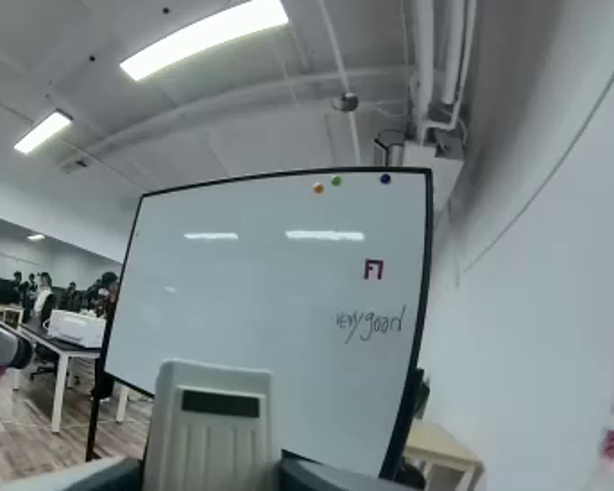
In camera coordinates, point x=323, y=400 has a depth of 690 millimeters.
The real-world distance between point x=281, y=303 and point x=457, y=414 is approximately 2388 millimeters.
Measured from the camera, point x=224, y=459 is 72 millimeters away.
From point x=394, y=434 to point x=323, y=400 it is 212 millimeters.
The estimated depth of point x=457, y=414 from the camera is 2187 millimeters.
